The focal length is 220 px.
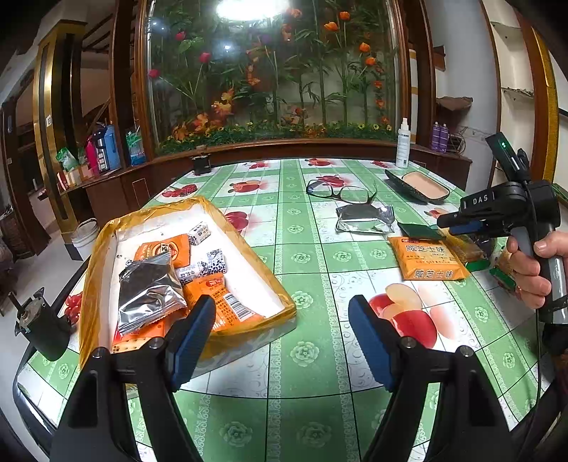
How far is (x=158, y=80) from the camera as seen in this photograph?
102.6cm

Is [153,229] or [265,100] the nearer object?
[153,229]

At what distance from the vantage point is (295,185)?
0.49 m

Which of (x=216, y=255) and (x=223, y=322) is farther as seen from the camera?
(x=216, y=255)

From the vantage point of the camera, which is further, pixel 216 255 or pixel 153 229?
pixel 153 229

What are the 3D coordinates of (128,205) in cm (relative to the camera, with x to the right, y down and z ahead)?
(-109.4, -24.1, 125.6)

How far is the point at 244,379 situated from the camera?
143mm

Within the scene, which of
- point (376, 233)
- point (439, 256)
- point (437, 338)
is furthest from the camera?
point (376, 233)

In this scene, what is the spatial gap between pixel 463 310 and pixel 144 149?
1.72m

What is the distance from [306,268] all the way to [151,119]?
5.162 ft

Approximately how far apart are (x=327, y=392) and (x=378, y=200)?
374mm

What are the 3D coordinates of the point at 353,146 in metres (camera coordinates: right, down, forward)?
(0.472, -0.608, 1.297)

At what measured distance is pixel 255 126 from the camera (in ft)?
4.21

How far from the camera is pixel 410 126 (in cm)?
124.6

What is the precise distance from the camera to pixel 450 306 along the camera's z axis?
178 mm

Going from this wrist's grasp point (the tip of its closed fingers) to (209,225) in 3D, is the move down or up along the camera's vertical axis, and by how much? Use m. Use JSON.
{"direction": "up", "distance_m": 0.058}

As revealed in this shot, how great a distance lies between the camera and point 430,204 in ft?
1.29

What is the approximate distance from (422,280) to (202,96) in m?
1.50

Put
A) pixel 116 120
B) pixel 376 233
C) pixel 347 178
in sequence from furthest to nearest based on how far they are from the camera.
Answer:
pixel 116 120 > pixel 347 178 > pixel 376 233

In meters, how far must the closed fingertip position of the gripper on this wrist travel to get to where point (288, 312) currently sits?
0.04

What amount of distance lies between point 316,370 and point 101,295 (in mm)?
249

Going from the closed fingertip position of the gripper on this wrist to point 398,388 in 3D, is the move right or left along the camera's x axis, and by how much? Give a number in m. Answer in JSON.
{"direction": "right", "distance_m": 0.037}

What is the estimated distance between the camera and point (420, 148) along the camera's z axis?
1.25 meters

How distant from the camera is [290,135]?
1.32 meters

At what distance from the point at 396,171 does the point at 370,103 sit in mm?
984

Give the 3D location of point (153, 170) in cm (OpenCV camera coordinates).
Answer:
(-90.8, -48.1, 129.0)

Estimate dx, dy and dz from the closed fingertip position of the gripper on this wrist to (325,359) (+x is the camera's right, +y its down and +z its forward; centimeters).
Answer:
(3.5, 6.2, 2.4)
